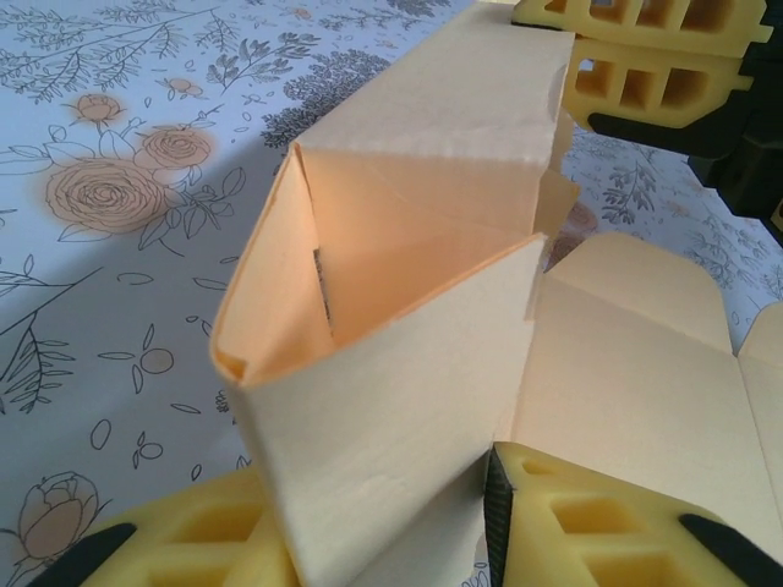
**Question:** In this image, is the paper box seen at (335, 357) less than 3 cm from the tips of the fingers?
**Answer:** Nope.

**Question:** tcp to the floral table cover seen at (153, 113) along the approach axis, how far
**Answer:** In the pointing direction, the distance still to close between the jaws and the floral table cover is 16.5 cm.

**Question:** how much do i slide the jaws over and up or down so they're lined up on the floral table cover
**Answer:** To face the floral table cover head-on, the hand should translate 11.5 cm left and 5.2 cm up.

